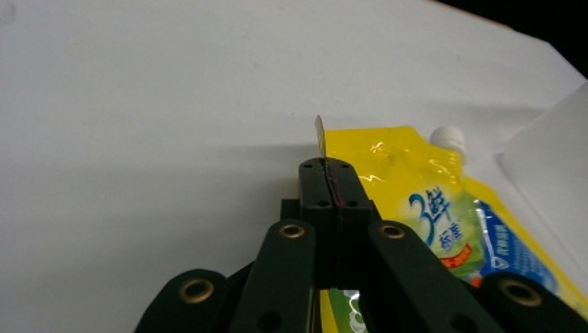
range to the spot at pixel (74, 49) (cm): 13.8
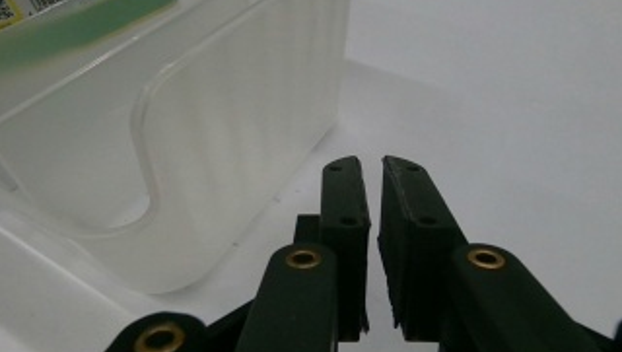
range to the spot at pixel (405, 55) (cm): 26.0
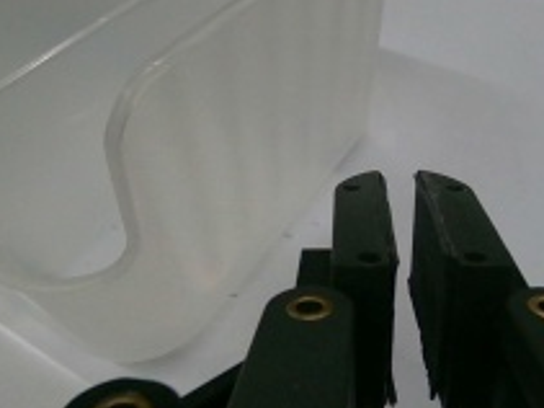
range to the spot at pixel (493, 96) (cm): 22.3
